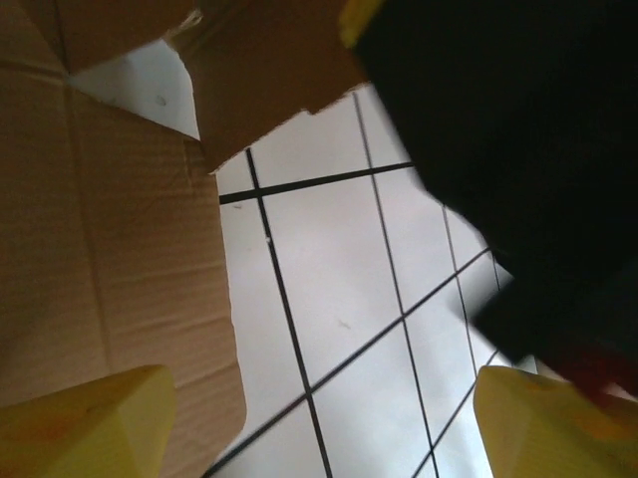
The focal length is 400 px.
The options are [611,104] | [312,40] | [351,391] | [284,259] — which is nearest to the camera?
[611,104]

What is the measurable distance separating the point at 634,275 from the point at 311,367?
17.7 centimetres

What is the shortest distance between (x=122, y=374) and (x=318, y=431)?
5.32 inches

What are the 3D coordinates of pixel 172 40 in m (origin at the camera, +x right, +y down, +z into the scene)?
(-0.051, -0.071, 0.138)

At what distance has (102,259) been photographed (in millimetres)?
128

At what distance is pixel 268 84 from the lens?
0.118m

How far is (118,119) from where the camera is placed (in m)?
0.135

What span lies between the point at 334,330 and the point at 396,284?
0.234ft

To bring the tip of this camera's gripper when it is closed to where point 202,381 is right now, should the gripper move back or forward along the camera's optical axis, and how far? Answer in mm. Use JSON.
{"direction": "forward", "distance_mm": 57}

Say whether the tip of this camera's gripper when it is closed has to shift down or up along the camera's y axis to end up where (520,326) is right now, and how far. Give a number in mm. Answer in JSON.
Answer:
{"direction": "up", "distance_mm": 26}

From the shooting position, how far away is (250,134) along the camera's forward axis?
130 millimetres

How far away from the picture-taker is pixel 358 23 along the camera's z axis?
0.072 metres

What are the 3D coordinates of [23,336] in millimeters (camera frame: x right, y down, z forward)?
(-83, 27, 110)

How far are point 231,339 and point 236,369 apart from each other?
13 mm

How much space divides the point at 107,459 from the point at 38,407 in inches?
0.67

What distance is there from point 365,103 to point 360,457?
0.708 feet

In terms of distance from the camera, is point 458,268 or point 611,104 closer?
point 611,104

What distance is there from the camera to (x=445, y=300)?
0.319 meters

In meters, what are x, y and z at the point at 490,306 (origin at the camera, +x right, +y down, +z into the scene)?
(0.017, 0.006, 0.039)

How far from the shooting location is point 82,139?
12.7 centimetres

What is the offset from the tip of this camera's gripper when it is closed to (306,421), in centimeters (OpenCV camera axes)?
(-0.7, 5.3, 9.6)

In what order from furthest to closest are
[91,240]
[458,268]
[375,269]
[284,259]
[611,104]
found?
[458,268] > [375,269] > [284,259] > [91,240] > [611,104]

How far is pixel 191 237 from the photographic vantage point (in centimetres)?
15.4

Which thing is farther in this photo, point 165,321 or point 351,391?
point 351,391

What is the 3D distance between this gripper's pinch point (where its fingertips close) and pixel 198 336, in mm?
75

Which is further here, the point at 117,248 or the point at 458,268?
the point at 458,268

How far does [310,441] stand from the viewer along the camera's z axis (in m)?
0.191
